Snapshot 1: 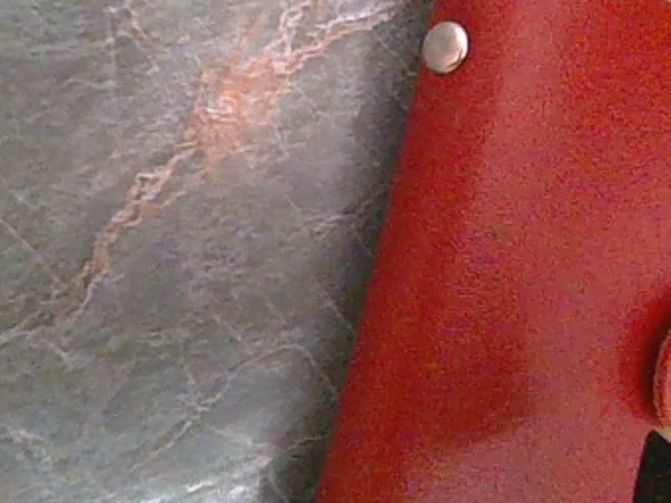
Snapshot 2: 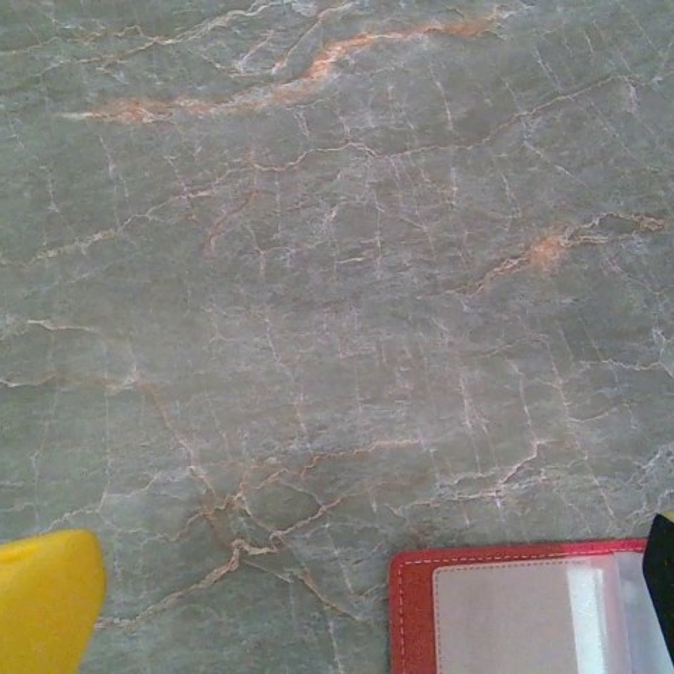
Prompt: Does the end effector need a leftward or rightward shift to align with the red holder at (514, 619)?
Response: Should be right.

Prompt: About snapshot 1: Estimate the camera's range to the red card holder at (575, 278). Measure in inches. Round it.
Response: 4in or so.

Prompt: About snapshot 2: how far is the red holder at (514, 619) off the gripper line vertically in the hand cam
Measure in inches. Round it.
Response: Estimate: 4in down.

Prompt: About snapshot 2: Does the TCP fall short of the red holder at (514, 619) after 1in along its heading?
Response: Yes.

